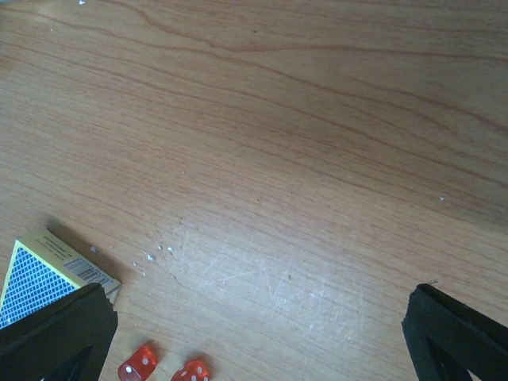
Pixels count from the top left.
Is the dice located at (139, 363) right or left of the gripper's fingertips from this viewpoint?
left
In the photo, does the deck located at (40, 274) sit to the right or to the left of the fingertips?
left
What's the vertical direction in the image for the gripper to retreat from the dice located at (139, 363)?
up
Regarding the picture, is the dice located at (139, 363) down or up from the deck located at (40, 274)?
down
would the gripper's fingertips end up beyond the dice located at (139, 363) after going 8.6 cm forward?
yes
